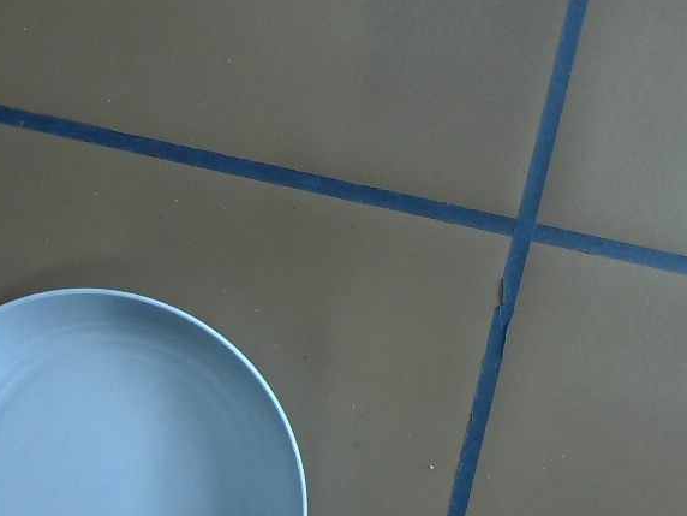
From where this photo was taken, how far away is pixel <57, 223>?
It's 31.8 cm away.

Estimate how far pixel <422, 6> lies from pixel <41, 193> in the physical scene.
I get 23.7 cm.

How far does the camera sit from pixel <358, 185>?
Roughly 31.0 cm from the viewpoint.

